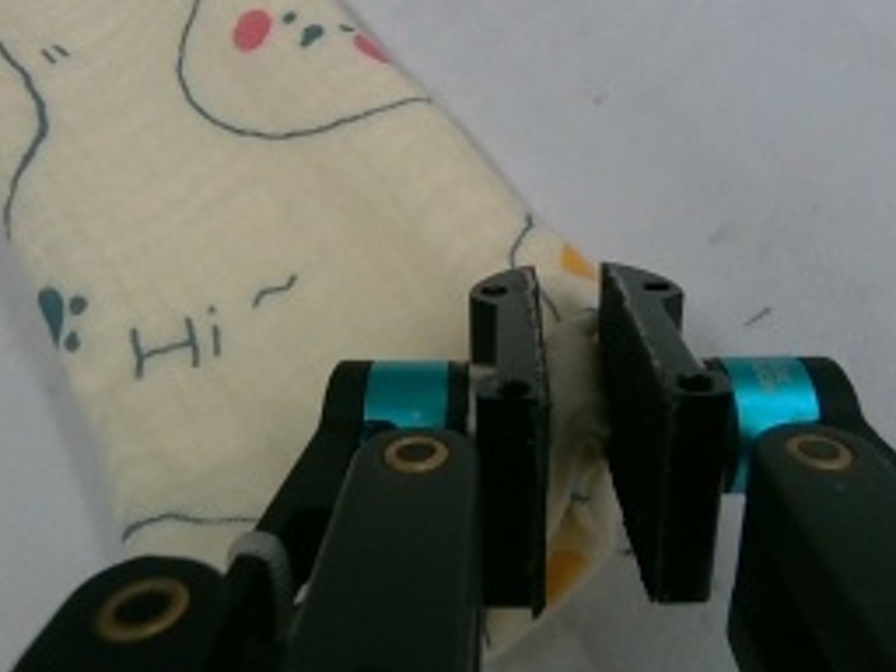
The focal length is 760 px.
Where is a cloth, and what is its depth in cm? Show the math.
Location: (257, 211)
Edges: (42, 313), (465, 135)
Size in the image = √((465 − 42)² + (313 − 135)²) = 459 px
Physical size ≈ 7.6 cm
Depth = focal length × physical size ÷ size in the image = 760 × 7.6 ÷ 459 = 12.6 cm
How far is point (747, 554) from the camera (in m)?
0.070
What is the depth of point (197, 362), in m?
0.110
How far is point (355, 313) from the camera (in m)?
0.110
